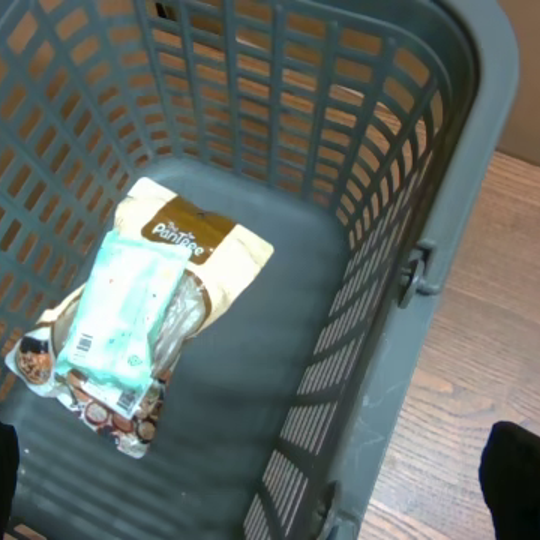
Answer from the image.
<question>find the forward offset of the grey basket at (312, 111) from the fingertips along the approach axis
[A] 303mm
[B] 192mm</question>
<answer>A</answer>
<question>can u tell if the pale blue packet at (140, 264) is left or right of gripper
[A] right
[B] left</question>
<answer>B</answer>
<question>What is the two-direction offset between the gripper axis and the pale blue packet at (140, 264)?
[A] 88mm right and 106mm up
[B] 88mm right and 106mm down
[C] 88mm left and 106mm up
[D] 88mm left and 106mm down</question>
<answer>D</answer>
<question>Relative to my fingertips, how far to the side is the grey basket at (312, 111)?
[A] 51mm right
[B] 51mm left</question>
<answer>A</answer>
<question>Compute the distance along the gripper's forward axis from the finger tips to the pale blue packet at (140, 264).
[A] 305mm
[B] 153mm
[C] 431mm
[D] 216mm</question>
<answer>A</answer>
